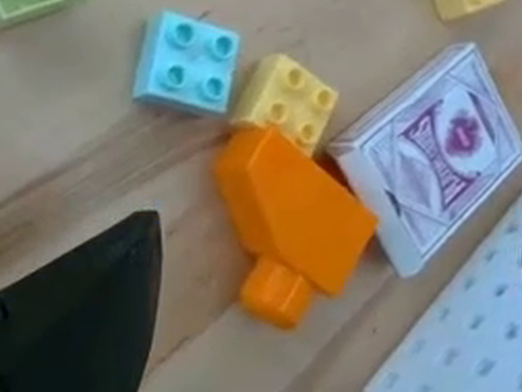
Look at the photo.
Q: How wide does the hand have to open to take the light blue block located at 191,48?
A: about 34 mm
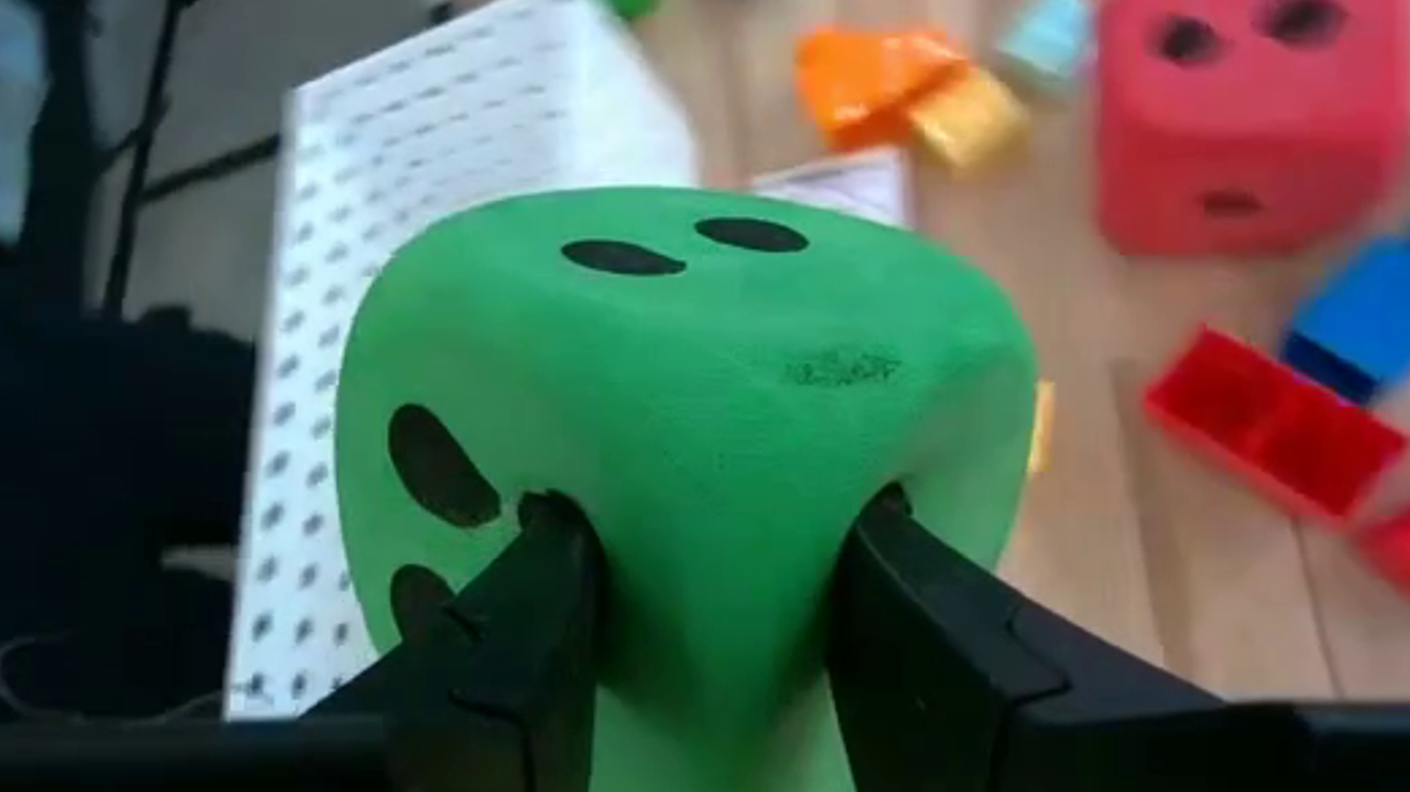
Q: How wide does the hand have to open to take the small yellow plastic block located at 972,120?
A: about 37 mm
